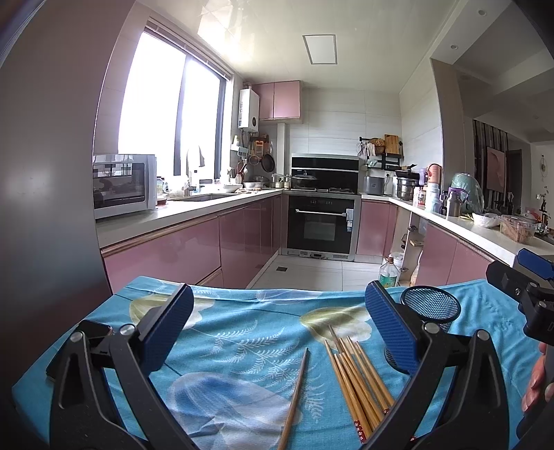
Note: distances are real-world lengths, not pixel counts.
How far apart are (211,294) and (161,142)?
4.985ft

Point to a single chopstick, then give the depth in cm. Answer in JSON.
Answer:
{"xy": [294, 398], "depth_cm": 17.6}

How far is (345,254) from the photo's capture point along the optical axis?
7.810 ft

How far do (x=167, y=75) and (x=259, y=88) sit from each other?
1.513 metres

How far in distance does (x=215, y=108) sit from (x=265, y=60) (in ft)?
2.617

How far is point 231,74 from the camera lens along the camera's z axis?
79.90 inches

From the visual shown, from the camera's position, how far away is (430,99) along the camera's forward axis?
52.66 inches

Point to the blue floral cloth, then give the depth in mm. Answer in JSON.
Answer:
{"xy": [235, 339], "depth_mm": 273}

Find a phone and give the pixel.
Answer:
(94, 332)

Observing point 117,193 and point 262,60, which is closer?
point 117,193

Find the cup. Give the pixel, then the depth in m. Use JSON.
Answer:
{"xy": [431, 305], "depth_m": 0.224}

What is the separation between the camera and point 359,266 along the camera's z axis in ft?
7.397

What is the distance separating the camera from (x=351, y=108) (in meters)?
2.477

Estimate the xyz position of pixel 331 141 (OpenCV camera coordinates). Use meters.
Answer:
(0.711, -1.110, 2.658)

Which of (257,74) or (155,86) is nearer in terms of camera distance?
(155,86)

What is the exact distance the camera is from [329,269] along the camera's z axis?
219.8cm

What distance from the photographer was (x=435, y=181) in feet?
4.569

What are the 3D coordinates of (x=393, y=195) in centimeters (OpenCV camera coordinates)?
(132.0, -33.4, 219.5)

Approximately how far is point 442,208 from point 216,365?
140.8cm

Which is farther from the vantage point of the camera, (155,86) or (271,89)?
(271,89)

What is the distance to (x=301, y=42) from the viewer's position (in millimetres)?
1466
